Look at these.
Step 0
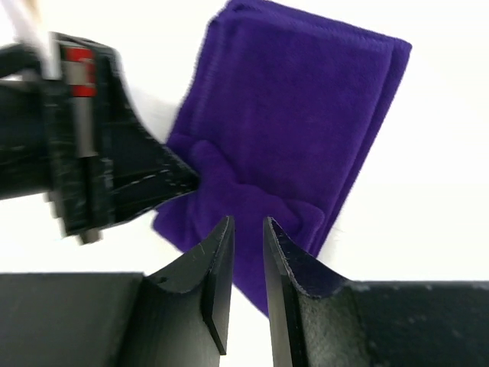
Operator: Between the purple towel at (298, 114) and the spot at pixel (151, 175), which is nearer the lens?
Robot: the spot at pixel (151, 175)
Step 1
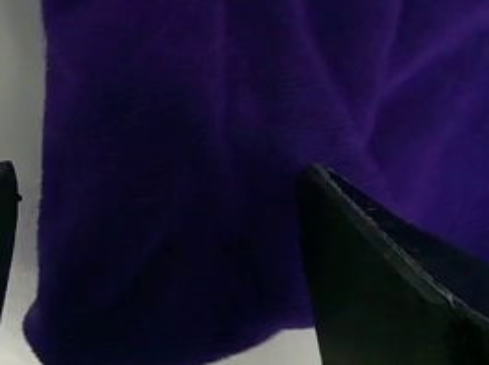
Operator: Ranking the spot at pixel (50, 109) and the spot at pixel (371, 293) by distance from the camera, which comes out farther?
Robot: the spot at pixel (50, 109)
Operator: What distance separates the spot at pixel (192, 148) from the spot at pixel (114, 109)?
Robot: 1.9 cm
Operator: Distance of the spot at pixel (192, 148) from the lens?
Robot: 15.8 cm
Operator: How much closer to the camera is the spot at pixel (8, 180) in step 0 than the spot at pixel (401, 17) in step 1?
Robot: 5.7 cm
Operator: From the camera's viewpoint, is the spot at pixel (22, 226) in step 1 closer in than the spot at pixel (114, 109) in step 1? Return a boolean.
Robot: false
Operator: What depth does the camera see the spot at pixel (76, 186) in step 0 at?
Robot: 15.4 cm
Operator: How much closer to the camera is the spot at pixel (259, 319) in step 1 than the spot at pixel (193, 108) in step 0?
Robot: 9.2 cm
